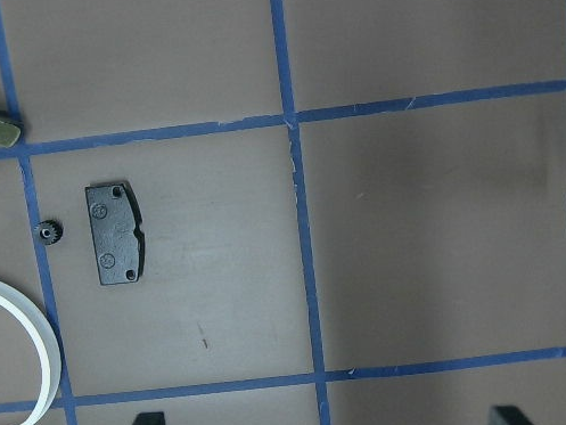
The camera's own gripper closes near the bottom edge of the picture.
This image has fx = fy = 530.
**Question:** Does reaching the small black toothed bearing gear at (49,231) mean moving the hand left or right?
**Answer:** The answer is left.

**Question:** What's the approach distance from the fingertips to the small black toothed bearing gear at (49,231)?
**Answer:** The small black toothed bearing gear at (49,231): 0.310 m.

